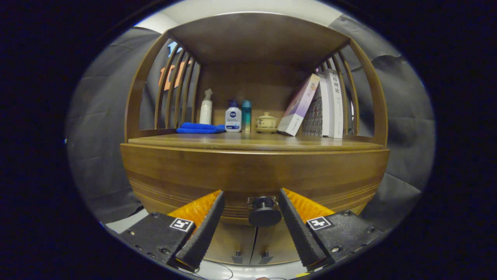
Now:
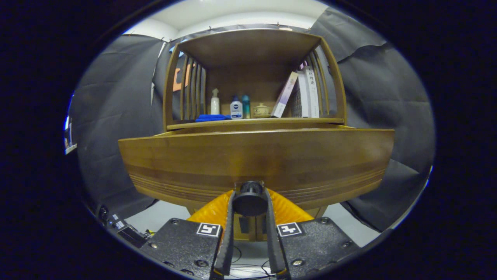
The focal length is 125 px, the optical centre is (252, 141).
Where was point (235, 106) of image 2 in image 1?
[232, 114]
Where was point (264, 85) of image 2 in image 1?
[271, 89]
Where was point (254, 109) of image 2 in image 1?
[257, 119]
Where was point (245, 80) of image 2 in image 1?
[247, 81]
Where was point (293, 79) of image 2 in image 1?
[314, 84]
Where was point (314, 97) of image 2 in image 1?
[339, 110]
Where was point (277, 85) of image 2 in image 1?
[288, 90]
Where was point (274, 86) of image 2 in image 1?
[284, 92]
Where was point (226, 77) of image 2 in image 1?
[224, 76]
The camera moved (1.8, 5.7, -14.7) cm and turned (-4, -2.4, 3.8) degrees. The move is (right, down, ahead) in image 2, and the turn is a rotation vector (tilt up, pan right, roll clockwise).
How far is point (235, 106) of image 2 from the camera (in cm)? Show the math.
Match in image 1: (232, 114)
Lens distortion: too large to triangulate
Depth by eye ≈ 58.1 cm
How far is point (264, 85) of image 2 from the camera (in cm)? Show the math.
Match in image 1: (271, 89)
Lens distortion: too large to triangulate
Depth by eye ≈ 60.0 cm
